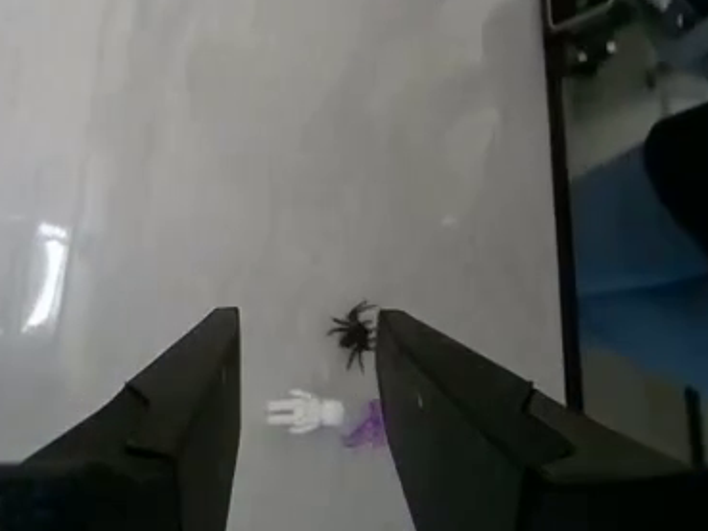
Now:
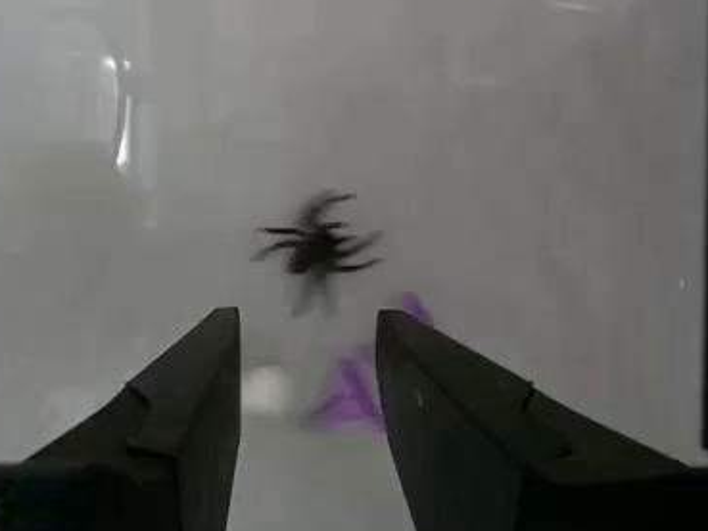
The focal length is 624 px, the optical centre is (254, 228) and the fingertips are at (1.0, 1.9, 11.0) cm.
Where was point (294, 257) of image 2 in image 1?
[345, 337]
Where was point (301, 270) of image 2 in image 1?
[347, 345]
